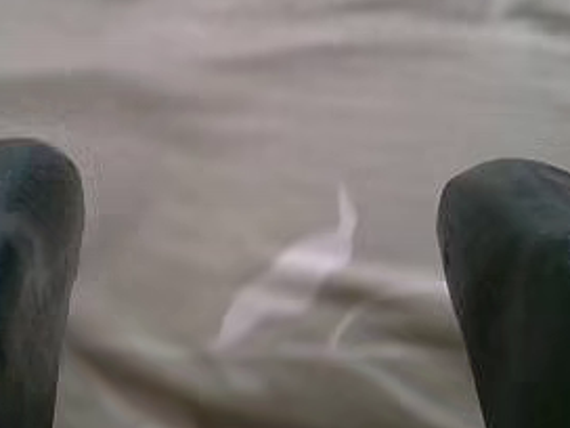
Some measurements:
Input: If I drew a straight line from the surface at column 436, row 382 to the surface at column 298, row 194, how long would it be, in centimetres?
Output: roughly 7.8 cm
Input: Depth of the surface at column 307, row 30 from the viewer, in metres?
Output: 0.333 m, roughly.
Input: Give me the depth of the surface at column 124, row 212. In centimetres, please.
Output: I'd estimate 29.3 cm.
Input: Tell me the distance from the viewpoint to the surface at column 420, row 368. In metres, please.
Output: Maybe 0.277 m.
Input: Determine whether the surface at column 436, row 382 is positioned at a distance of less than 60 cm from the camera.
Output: yes
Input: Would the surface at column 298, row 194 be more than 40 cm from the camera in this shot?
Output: no
